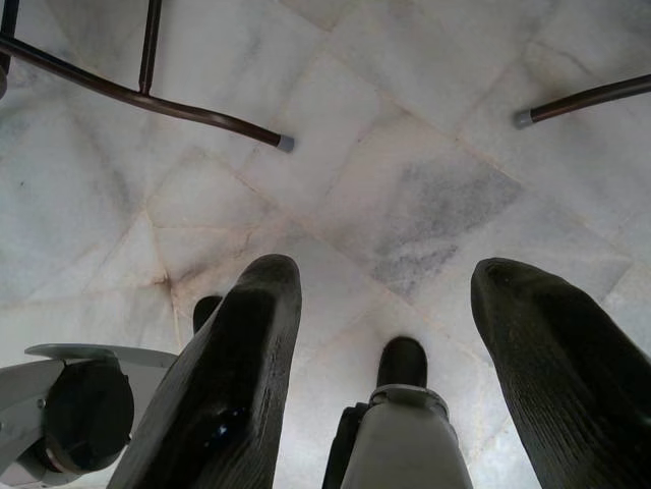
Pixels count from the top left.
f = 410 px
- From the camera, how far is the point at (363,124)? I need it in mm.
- 682mm
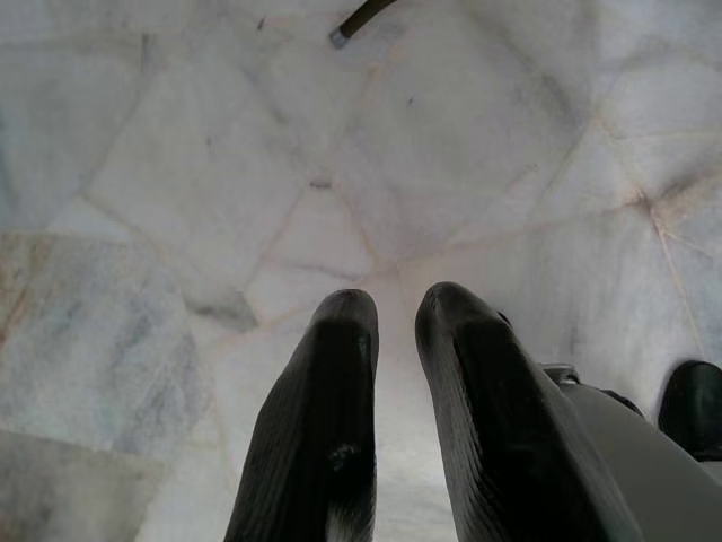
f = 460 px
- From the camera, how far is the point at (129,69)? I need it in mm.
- 831mm
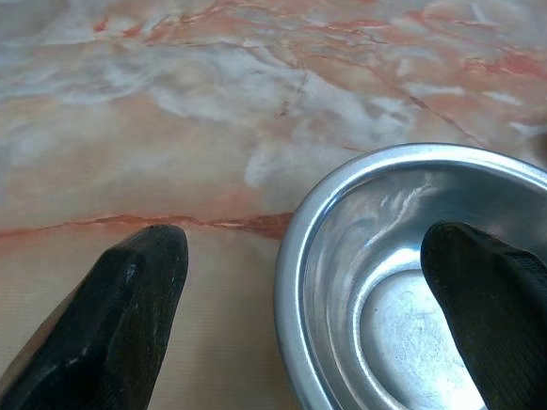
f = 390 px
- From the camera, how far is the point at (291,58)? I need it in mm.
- 248mm
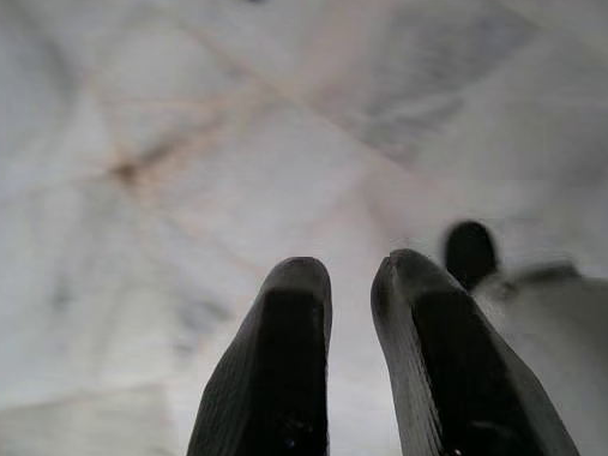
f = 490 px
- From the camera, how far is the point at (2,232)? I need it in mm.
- 814mm
